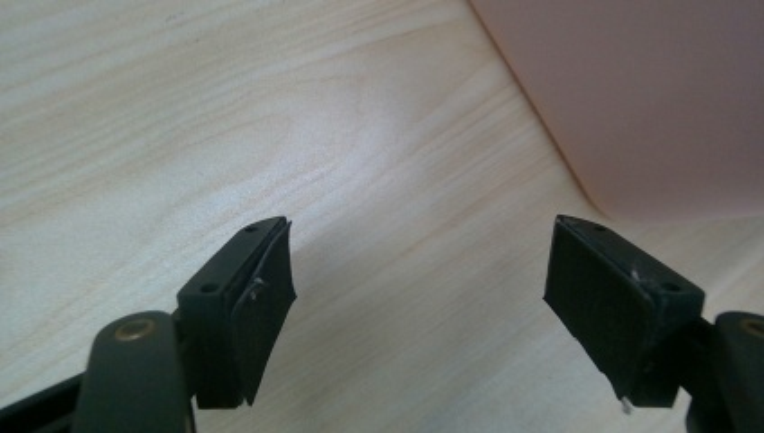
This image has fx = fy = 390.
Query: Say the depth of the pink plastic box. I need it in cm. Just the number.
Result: 10.7
